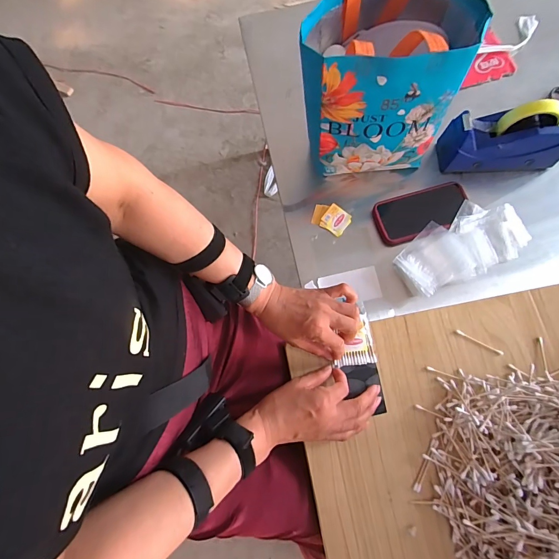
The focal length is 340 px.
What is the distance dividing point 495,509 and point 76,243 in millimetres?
548

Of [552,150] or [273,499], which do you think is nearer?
[273,499]

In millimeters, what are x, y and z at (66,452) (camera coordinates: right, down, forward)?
(-139, 113, 224)

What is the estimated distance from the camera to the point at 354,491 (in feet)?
1.543

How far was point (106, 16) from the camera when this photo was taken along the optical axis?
4.909ft

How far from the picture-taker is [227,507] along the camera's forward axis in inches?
17.72

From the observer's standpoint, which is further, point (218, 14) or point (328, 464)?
point (218, 14)

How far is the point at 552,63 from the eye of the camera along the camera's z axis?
747mm

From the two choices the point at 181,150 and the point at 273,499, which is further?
the point at 181,150

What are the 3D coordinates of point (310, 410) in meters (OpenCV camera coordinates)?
(0.039, 0.162, 0.423)

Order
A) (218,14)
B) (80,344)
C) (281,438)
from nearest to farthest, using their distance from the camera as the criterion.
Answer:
1. (80,344)
2. (281,438)
3. (218,14)

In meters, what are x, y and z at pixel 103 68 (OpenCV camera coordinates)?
(-0.708, -0.846, 1.371)

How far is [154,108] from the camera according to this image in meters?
1.332

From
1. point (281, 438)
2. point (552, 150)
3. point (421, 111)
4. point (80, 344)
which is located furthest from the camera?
point (552, 150)

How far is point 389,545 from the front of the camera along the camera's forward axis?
457 mm

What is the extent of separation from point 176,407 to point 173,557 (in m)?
0.899

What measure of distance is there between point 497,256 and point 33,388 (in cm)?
68.2

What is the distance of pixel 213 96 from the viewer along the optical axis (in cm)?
129.6

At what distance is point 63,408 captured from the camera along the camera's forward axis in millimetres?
216

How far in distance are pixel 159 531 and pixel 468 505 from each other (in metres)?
0.389

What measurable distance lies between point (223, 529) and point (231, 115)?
128.1 centimetres

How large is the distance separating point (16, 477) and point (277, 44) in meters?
0.880

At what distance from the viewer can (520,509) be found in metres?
0.426
